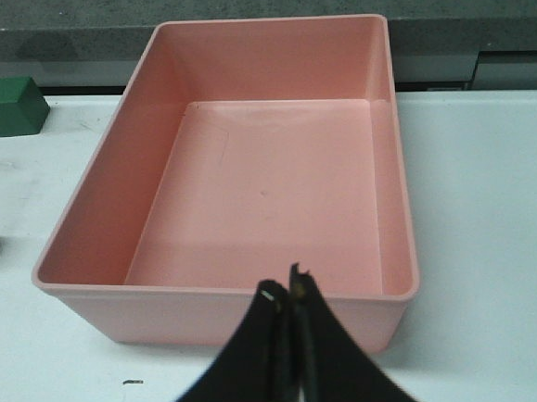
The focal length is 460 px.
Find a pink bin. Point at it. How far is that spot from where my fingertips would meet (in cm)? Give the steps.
Where the fingertips would meet: at (290, 313), depth ≈ 11.7 cm
Pink bin: at (248, 161), depth ≈ 47.8 cm
Ahead = object depth - fingertip depth = 47.8 - 11.7 = 36.1 cm
Right of the fingertips ≈ -3.5 cm
Down from the fingertips ≈ -6.0 cm
Total distance = √(ahead² + right² + down²) = √(36.1² + (-3.5)² + (-6.0)²) = 36.8 cm
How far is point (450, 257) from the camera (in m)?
0.386
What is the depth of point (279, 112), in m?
0.527
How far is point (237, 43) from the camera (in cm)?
49.1
